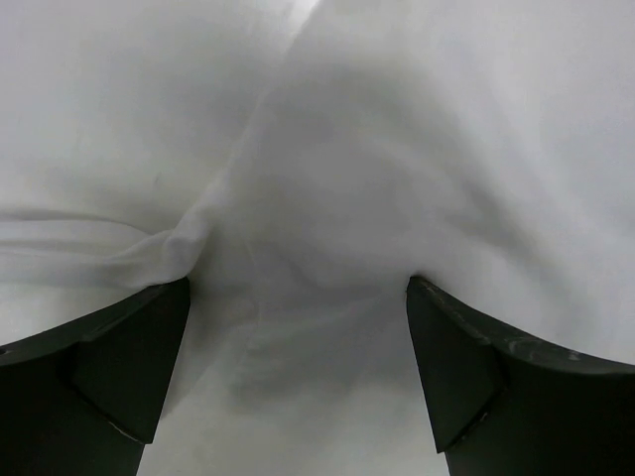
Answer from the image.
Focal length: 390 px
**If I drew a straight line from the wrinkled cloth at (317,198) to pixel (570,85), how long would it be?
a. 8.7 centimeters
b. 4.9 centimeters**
a. 8.7 centimeters

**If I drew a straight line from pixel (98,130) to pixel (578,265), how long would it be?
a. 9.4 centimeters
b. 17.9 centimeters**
b. 17.9 centimeters

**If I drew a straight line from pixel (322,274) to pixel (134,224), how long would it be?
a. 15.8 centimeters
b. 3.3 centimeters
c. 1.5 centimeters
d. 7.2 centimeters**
d. 7.2 centimeters

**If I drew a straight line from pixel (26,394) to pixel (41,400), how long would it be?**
0.4 centimeters

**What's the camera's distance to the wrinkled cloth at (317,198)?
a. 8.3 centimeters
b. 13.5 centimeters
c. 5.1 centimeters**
b. 13.5 centimeters

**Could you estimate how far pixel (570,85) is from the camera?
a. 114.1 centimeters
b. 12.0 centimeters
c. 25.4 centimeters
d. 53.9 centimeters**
b. 12.0 centimeters

